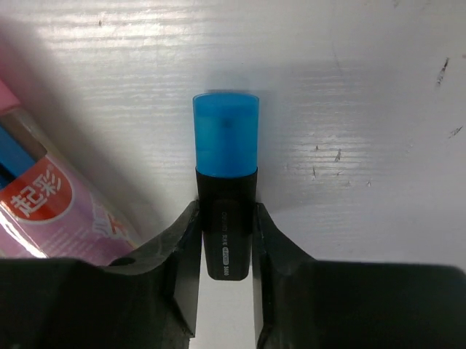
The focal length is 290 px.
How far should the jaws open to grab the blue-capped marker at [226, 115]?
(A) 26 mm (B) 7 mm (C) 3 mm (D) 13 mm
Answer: A
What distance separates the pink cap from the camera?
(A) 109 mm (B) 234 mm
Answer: A
